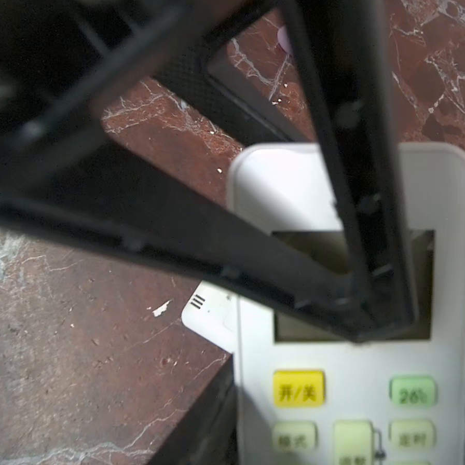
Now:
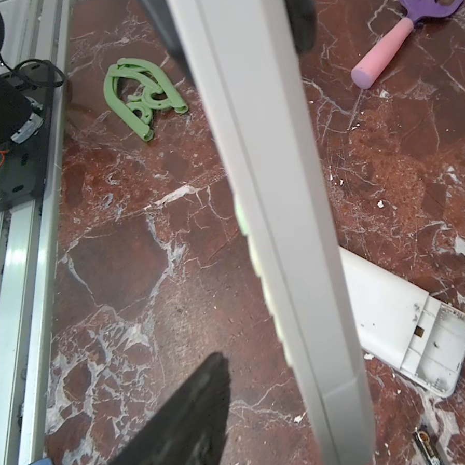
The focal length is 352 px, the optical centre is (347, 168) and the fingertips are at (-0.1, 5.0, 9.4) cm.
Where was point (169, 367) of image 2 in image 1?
out of view
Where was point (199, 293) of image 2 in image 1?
[47, 306]
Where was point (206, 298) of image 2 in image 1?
[58, 312]
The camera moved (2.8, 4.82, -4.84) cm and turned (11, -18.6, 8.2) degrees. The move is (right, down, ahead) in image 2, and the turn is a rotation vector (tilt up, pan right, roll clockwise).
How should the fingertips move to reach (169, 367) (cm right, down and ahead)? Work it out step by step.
In image 1: out of view, so can't triangulate
Depth by eye ≈ 26.3 cm
Right of the camera ≈ -13.3 cm
Down from the camera ≈ 13.9 cm
From the fingertips = (right, down, depth) − fingertips = (-13.3, 13.9, 26.3) − (-0.1, 5.0, 9.4) = (-13.2, 8.9, 16.9) cm
If I closed now, would that point be between the fingertips? no
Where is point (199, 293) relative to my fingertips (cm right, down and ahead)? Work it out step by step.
In image 1: (47, 306)
Lens distortion: small
With the camera's turn undone = (47, 306) rotated by (-11, 18.6, -8.2) degrees = (211, 388)
Shift in y = 388 − 293 = 95 px
Pixels from centre = 388 − 168 = 220 px
Depth = (focal length × move down − pixels from centre × move ahead) / shift = (352 × 4.82 − 220 × (-4.84)) / 95 = (1696.64 − (-1064.8)) / 95 = 2761.44 / 95 = 29.1 cm
Right of the camera ≈ -12.3 cm
Down from the camera ≈ 9.7 cm
From the fingertips = (right, down, depth) − fingertips = (-12.3, 9.7, 29.1) − (-0.1, 5.0, 9.4) = (-12.2, 4.7, 19.7) cm
If I closed now, would that point be between the fingertips? no
